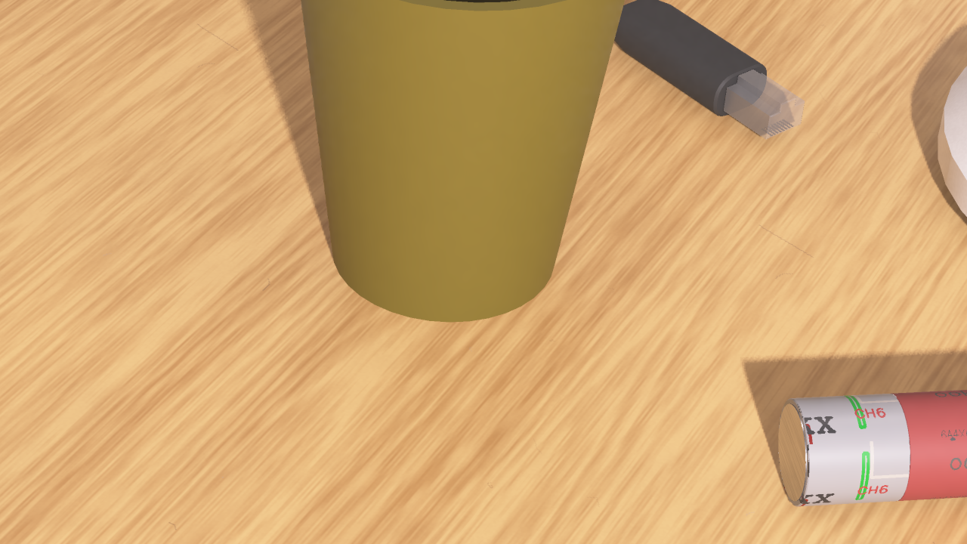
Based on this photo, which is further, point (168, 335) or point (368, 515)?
point (168, 335)

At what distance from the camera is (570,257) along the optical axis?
53.4 cm

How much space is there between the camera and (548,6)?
0.458m

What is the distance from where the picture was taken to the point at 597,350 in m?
0.509

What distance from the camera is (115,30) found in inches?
23.44

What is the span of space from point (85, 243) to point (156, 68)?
71mm

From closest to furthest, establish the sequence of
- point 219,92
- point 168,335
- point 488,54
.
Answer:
point 488,54 < point 168,335 < point 219,92

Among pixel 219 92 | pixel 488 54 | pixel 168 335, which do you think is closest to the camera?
pixel 488 54

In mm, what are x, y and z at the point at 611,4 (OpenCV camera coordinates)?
(25, -52, 473)

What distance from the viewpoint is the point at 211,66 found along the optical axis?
0.586 meters

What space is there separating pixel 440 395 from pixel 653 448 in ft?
0.147

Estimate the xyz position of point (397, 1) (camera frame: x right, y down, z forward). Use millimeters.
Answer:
(-16, -51, 456)

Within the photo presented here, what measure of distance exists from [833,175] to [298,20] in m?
0.140

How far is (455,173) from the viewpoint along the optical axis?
48.3 centimetres

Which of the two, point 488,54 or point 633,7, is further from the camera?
point 633,7

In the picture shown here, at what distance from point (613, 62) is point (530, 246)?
0.106m

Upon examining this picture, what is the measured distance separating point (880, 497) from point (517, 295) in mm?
92

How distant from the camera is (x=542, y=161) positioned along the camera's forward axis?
1.604 ft

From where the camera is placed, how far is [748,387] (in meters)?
0.502

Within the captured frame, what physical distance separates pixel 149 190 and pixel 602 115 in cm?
11.1

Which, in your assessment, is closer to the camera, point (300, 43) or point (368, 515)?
point (368, 515)

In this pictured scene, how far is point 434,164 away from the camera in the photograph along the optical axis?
48.2 cm

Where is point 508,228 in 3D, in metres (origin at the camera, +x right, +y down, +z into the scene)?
(0.005, -0.009, 0.498)
